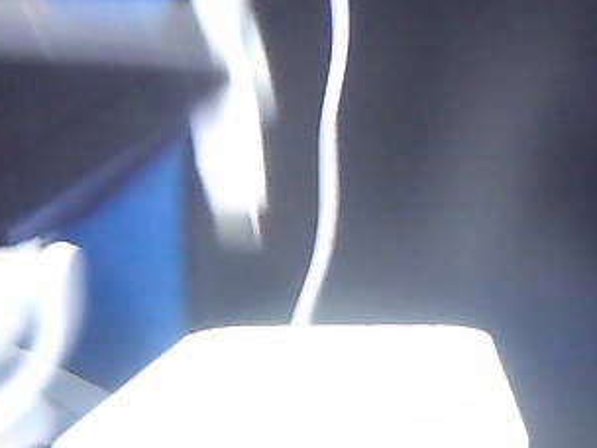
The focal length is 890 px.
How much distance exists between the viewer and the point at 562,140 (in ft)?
1.287

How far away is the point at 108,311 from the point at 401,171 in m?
0.505

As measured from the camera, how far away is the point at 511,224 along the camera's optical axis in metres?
0.425

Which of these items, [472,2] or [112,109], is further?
[472,2]

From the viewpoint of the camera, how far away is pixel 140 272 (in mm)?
836

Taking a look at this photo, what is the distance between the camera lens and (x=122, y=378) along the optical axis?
0.915 metres

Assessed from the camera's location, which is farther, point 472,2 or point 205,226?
point 205,226

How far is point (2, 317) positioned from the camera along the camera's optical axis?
26.64 inches

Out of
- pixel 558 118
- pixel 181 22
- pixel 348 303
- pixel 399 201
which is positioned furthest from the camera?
pixel 348 303

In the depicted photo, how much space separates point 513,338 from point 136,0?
0.417 metres

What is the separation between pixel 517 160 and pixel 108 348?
0.597m

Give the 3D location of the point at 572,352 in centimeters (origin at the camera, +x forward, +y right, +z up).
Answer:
(43.2, 13.7, -6.4)

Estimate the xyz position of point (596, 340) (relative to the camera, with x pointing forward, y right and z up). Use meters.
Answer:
(0.422, 0.146, -0.057)

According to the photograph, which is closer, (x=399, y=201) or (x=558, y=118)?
(x=558, y=118)

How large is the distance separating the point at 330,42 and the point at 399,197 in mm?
83

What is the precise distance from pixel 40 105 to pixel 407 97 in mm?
302

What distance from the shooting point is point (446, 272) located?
18.06 inches

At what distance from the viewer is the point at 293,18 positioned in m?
0.454

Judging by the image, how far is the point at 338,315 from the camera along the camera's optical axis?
51.6 cm

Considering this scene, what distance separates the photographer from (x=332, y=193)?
48.3cm

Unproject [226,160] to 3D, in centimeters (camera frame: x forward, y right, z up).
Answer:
(14.7, -1.1, 1.0)

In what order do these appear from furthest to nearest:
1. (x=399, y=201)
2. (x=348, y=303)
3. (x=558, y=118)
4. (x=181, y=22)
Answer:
(x=348, y=303), (x=399, y=201), (x=558, y=118), (x=181, y=22)

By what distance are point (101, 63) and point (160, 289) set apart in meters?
0.698
